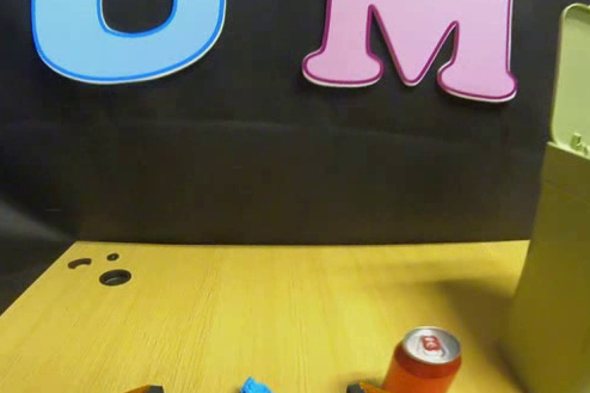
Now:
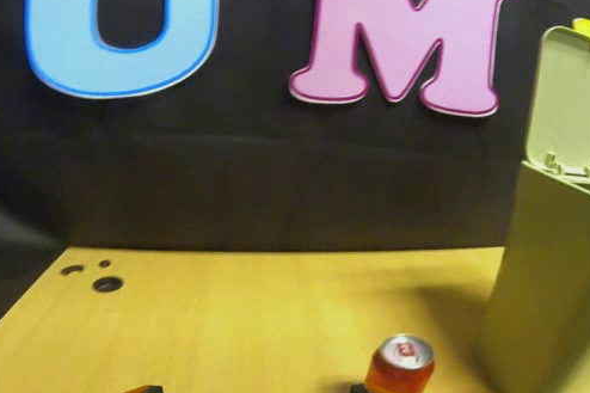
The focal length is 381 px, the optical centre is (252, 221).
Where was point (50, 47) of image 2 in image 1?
[57, 32]
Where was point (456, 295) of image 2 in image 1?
[479, 289]
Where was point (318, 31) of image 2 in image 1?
[330, 13]
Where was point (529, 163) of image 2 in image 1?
[555, 144]
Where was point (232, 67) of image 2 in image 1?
[242, 51]
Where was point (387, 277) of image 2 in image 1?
[407, 270]
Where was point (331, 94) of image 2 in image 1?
[345, 78]
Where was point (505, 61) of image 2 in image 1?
[522, 45]
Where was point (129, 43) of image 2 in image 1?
[136, 27]
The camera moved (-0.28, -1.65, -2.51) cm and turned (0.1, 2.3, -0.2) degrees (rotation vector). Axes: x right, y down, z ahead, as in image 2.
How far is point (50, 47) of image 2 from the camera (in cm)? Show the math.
In image 1: (57, 32)
Lens distortion: too large to triangulate
Depth by eye: about 45.8 cm
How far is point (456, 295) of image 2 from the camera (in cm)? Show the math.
In image 1: (479, 289)
Lens distortion: too large to triangulate
Depth by eye: about 57.3 cm
